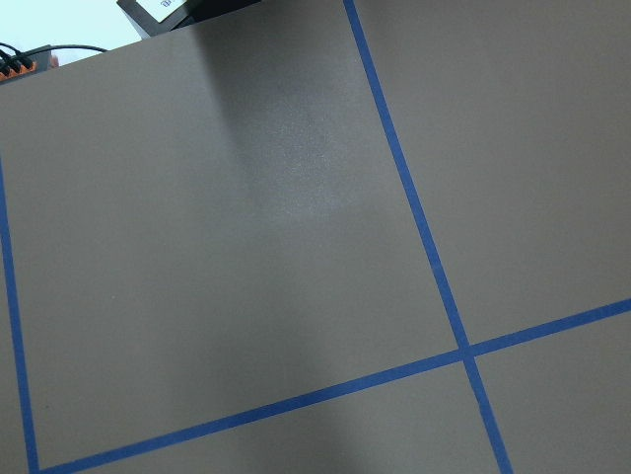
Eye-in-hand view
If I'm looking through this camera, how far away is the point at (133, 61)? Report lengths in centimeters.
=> 48.7 cm
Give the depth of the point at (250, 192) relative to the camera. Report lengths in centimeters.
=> 44.7 cm
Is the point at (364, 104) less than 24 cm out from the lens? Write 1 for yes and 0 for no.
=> 0
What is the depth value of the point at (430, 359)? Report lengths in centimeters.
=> 40.2 cm
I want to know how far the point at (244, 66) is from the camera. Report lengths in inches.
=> 18.7 in
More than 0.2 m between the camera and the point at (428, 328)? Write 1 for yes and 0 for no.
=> 1
